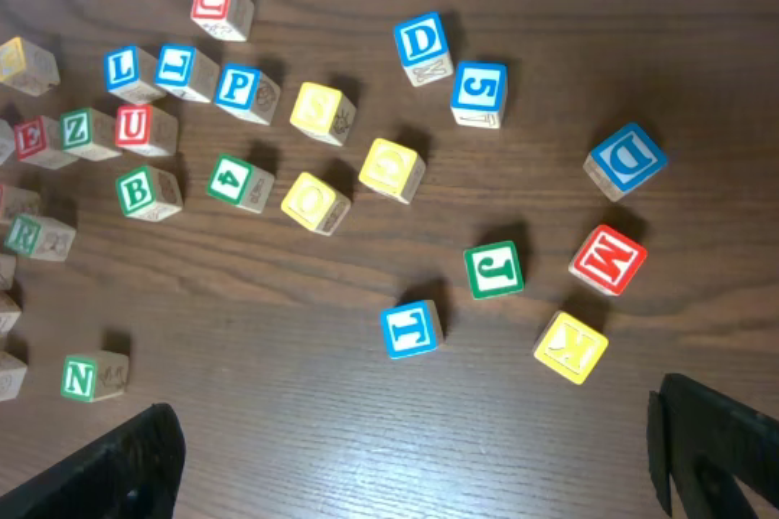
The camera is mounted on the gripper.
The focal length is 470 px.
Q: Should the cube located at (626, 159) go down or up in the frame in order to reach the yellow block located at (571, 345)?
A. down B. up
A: A. down
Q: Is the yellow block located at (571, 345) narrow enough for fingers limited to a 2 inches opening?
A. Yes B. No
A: A. Yes
